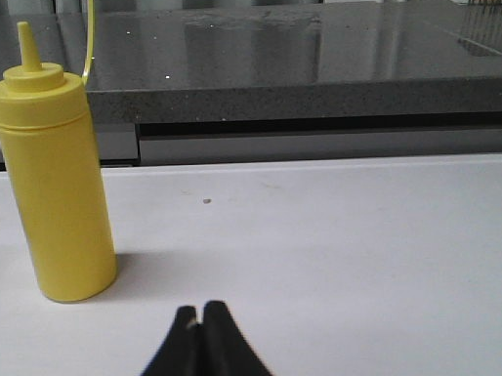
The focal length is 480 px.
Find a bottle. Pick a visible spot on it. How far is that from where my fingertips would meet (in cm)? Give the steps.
Where the fingertips would meet: pixel (213, 340), depth ≈ 11.7 cm
Bottle: pixel (40, 106), depth ≈ 29.8 cm
Forward = object depth − fingertip depth = 29.8 − 11.7 = 18.1 cm
Right of the fingertips ≈ -10.2 cm
Down from the fingertips ≈ -9.4 cm
Distance = √(forward² + right² + down²) = √(18.1² + (-10.2)² + (-9.4)²) = 22.8 cm
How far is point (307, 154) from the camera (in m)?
0.593
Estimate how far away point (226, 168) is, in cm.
57.4
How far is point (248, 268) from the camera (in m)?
0.407
